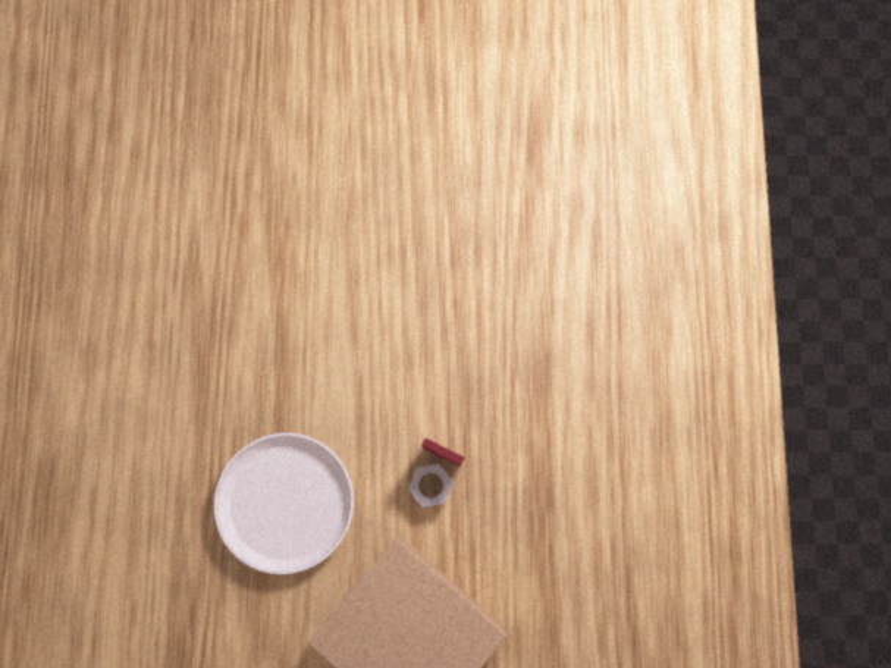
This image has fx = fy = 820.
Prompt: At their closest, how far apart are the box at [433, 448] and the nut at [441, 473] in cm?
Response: 0.6

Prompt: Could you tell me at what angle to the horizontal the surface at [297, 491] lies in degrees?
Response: 0

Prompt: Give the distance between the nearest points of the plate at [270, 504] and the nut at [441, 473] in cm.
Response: 5.3

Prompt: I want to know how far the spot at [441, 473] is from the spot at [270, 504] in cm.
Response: 17.0

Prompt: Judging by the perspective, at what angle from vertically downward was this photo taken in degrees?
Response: 11

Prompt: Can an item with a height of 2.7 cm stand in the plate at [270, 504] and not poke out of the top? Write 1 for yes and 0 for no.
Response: 0

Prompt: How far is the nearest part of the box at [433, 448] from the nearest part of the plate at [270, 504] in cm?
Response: 7.6

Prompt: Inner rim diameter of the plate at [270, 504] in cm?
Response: 12.9

